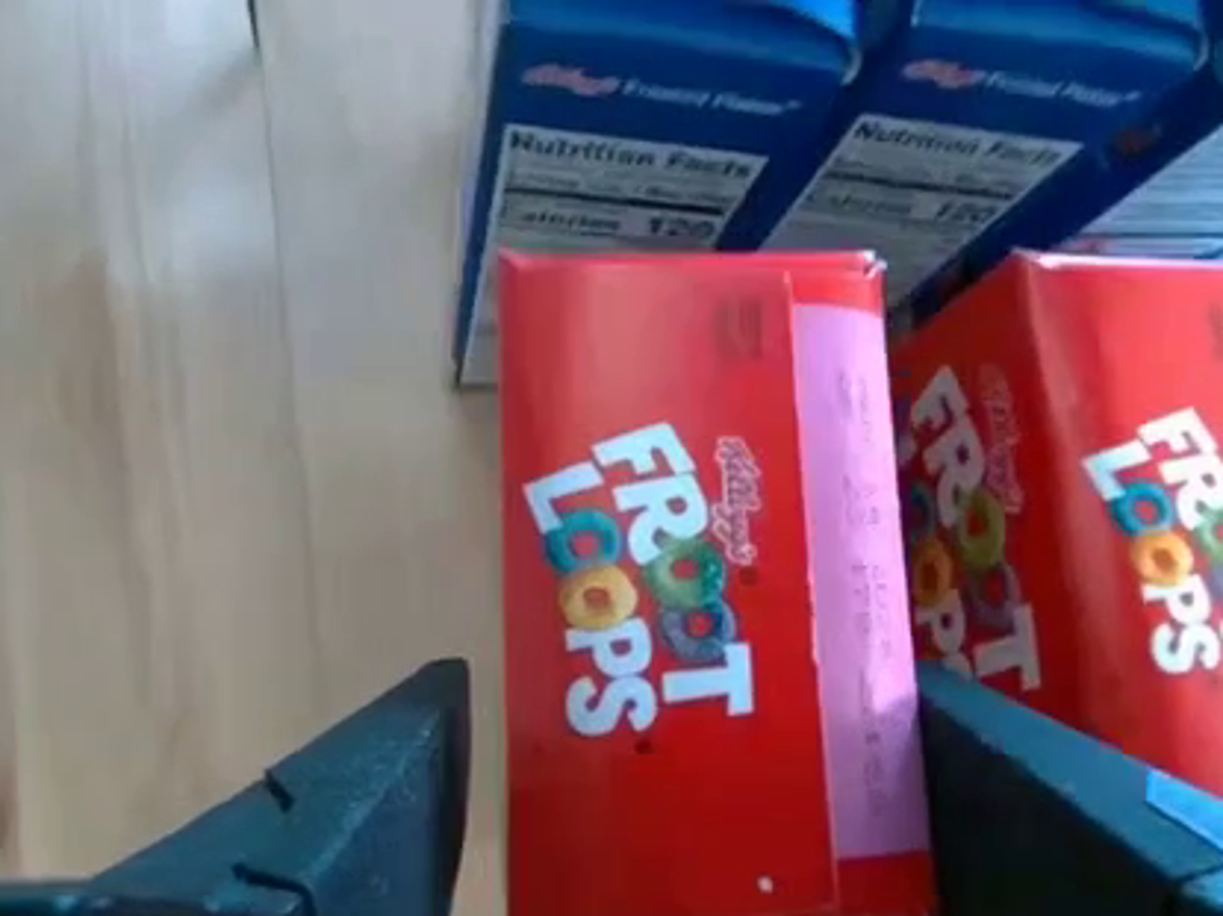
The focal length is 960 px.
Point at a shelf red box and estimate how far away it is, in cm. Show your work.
Location: (714, 740)
Opposite edges: (506, 611), (907, 605)
Span in pixels = sqrt((907 - 506)^2 + (611 - 605)^2) = 401 px
True span: about 3.9 cm
Depth = focal length * true span / span in pixels = 960 * 3.9 / 401 = 9.3 cm
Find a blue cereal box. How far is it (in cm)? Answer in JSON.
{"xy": [655, 92], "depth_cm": 12.5}
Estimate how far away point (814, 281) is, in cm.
9.9
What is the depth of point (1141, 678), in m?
0.098
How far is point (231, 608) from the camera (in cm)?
24.0
